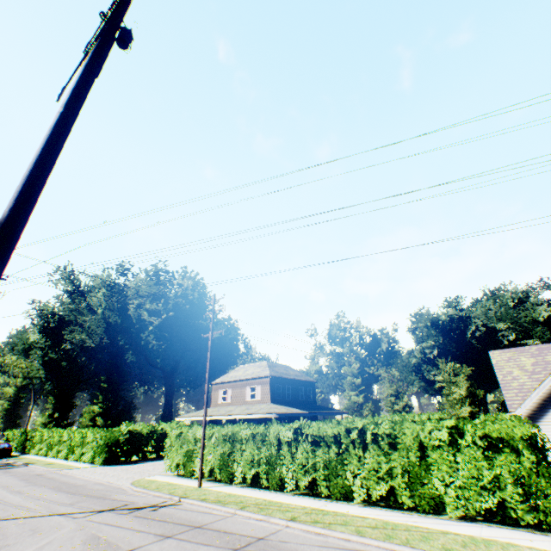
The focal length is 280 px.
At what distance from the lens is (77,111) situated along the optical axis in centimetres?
397

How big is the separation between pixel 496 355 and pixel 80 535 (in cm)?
2751

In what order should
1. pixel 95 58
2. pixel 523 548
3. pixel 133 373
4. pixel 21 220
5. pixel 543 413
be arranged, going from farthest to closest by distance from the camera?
pixel 133 373
pixel 543 413
pixel 523 548
pixel 95 58
pixel 21 220

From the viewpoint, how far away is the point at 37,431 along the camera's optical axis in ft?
120

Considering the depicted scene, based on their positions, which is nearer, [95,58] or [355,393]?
[95,58]

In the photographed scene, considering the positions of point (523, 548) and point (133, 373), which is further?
point (133, 373)

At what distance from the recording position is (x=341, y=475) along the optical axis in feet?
46.2

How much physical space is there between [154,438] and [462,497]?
30.7 metres

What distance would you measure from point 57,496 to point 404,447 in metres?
18.6

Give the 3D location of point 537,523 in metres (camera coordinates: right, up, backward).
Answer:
(9.15, -8.64, -9.62)

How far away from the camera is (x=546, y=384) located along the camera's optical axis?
16.2 m

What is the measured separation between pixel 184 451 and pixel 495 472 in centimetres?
1822

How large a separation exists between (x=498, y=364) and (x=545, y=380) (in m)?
4.90

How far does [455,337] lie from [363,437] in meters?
51.8

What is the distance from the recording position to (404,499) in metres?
10.9

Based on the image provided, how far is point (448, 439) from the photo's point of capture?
10719mm

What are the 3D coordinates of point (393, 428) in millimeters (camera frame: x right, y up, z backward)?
(5239, -6812, -12281)

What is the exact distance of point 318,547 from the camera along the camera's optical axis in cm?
841

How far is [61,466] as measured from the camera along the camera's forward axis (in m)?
25.6

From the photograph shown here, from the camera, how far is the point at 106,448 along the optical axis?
26.1m

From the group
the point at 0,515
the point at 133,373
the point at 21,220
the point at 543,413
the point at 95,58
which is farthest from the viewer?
the point at 133,373

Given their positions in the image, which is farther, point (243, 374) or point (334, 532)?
point (243, 374)

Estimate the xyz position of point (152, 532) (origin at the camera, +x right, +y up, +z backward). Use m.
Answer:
(-4.41, -9.23, -9.90)
